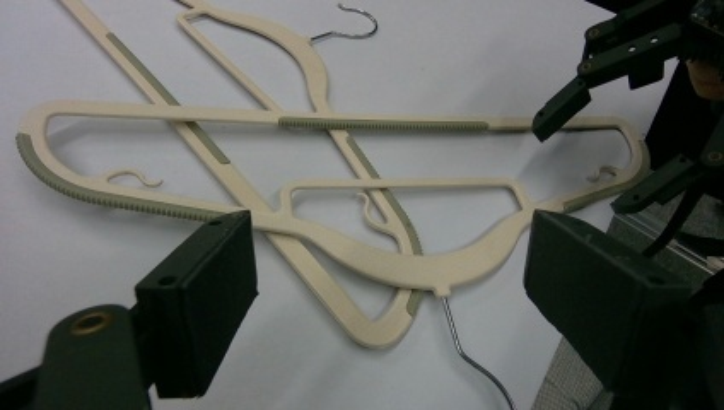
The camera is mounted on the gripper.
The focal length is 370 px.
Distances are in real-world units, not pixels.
[request] distance the spot at pixel (408,339) and the spot at pixel (429,103)
[reply] ~0.18 metres
[request] Which is the far one, the spot at pixel (335,43) or the spot at pixel (494,277)?
[reply] I think the spot at pixel (335,43).
[request] I'd like to know which is nearer the camera: the spot at pixel (429,103) or the spot at pixel (303,192).
[reply] The spot at pixel (303,192) is closer.
[request] Can you tell me whether the spot at pixel (408,339) or the spot at pixel (330,46) is closer to the camera?
[reply] The spot at pixel (408,339), I think.
[request] Let me know the depth of the spot at pixel (255,180).
[reply] About 0.22 metres from the camera.
[request] How far from the spot at pixel (330,46) is the spot at pixel (255,180)?
[reply] About 0.15 metres apart.
